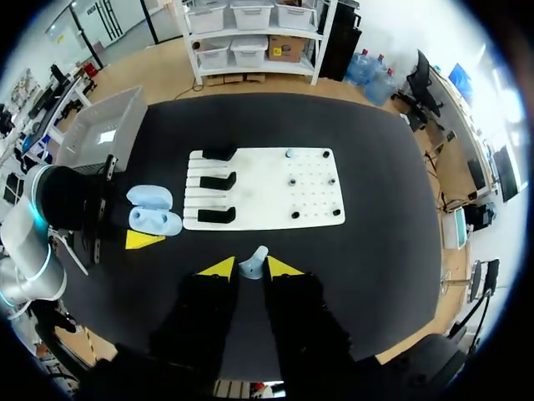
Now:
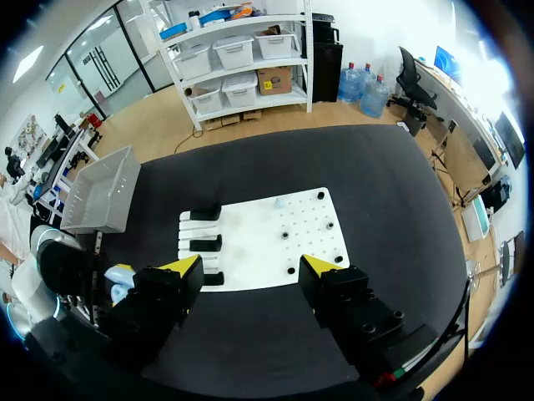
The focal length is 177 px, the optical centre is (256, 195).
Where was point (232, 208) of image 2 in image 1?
[244, 152]
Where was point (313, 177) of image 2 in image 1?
[319, 138]
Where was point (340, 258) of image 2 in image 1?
[338, 211]
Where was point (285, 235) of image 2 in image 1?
[292, 182]
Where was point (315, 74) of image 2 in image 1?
[327, 52]
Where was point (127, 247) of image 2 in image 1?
[126, 186]
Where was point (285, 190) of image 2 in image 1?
[294, 144]
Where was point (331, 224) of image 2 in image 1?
[333, 180]
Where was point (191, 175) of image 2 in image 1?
[203, 118]
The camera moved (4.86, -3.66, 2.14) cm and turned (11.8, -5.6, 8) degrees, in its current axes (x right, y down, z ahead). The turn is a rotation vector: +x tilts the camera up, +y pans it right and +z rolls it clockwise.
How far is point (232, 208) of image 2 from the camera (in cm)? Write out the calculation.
Match in image 1: (244, 152)
Lens distortion: small
Corrected for the turn = (244, 152) rotated by (-11.8, 5.6, -8) degrees = (258, 190)
Disparity in x = 258 - 232 = 26 px
Pixels from centre = 258 - 256 = 2 px
Depth = (focal length × move right - pixels from centre × move ahead) / disparity = (177 × 4.86 - 2 × 2.14) / 26 = (860.22 - 4.28) / 26 = 855.94 / 26 = 32.9 cm
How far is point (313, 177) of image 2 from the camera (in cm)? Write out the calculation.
Match in image 1: (319, 138)
Lens distortion: too large to triangulate
Depth ≈ 34.2 cm
